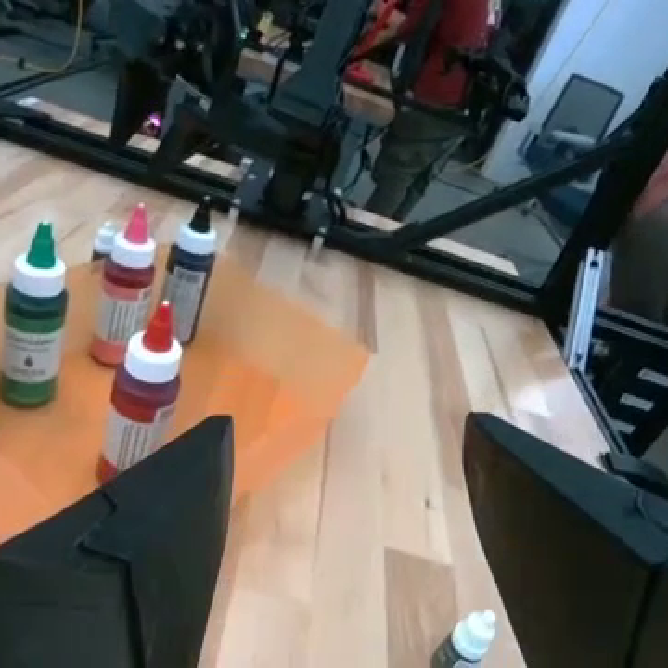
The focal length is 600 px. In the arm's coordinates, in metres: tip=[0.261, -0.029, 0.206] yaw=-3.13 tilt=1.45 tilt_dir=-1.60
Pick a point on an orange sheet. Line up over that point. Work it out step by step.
Orange sheet: pixel (295, 379)
Where the gripper would land: below the image
Offset right in the image ≈ 0.046 m
Offset up in the image ≈ 0.319 m
Image right, in the arm's axes = (cos(yaw), sin(yaw)) = (cos(-3.13), sin(-3.13)) = (-1.000, -0.012)
Image up, in the arm's axes = (-sin(yaw), cos(yaw)) = (0.012, -1.000)
Move = offset right × image right + offset up × image up = 0.046 × (-1.000, -0.012) + 0.319 × (0.012, -1.000) = (-0.042, -0.320) m
Target = tip + move = (0.261, -0.029) + (-0.042, -0.320) = (0.219, -0.349) m
Distance to move = √((-0.042)² + (-0.320)²) = 0.323 m
Lined up before moving (within 0.02 m)? 0.323 ≥ 0.02, so no
